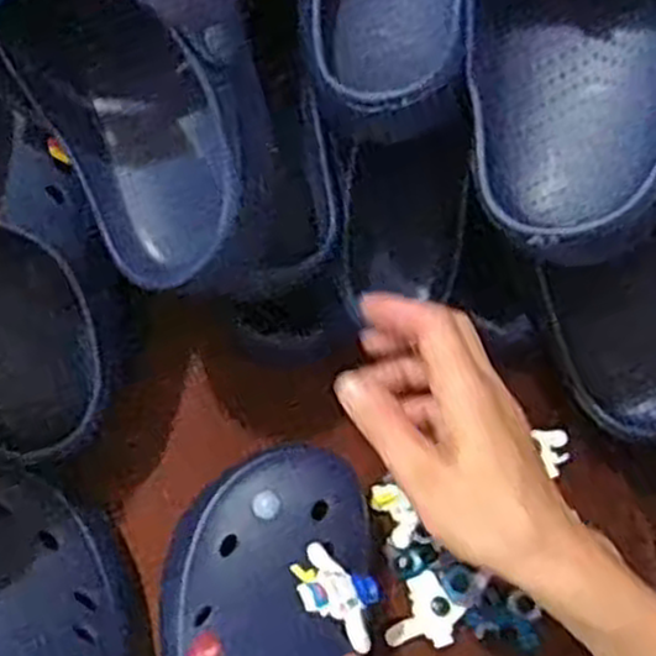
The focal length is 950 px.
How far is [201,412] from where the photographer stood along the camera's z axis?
1.958 ft

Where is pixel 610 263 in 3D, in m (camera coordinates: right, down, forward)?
(0.154, -0.035, 0.533)

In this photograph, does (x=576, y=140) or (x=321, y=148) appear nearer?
(x=576, y=140)

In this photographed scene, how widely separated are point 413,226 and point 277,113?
0.11 meters

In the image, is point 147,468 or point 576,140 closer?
point 576,140

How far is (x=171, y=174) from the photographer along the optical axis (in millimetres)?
482

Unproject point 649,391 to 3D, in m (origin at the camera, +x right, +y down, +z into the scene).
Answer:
(0.178, 0.035, 0.544)

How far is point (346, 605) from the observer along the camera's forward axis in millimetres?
479

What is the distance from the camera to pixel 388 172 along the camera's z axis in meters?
0.57

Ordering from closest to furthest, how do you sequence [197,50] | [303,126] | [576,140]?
1. [197,50]
2. [576,140]
3. [303,126]

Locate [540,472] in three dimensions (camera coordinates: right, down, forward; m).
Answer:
(0.090, 0.062, 0.413)

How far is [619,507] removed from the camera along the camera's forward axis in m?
0.60

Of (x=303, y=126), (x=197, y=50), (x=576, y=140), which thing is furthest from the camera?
(x=303, y=126)

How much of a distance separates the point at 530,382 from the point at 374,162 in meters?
0.17

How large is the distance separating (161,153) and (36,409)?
0.16m

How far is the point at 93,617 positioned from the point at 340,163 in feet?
0.91

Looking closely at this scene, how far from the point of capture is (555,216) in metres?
0.46

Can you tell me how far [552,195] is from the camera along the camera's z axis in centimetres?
46.3

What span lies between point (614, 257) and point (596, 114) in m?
0.10

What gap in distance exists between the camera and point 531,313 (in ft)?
1.99

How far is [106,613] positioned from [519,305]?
1.017 feet

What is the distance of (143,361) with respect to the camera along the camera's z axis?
0.58 meters
